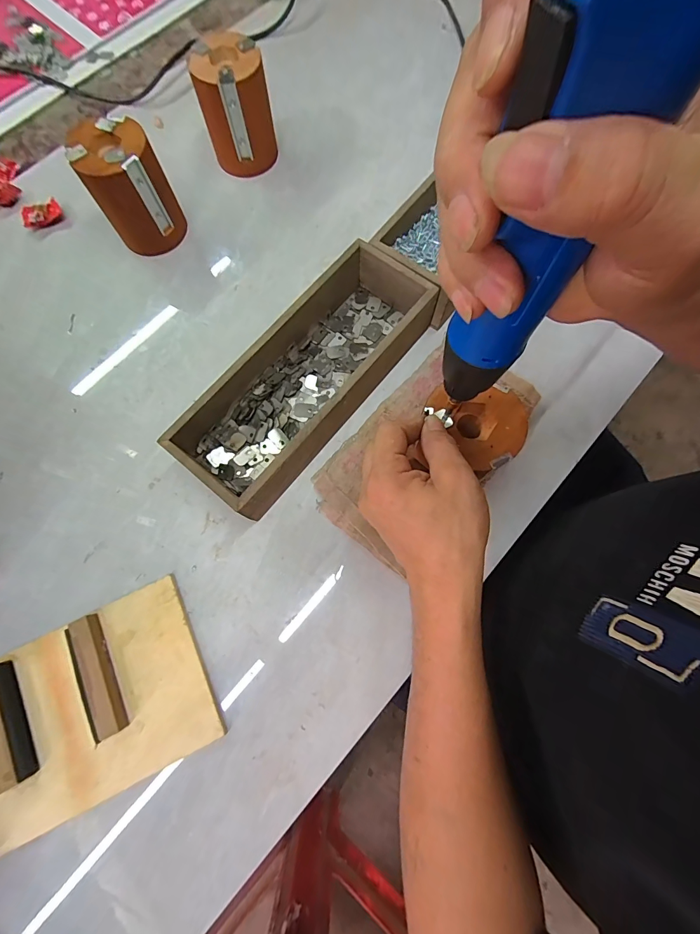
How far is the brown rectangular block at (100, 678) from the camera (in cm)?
32.5
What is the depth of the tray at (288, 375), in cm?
38.0
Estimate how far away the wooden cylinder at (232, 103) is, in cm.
44.9
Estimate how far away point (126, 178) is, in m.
0.383
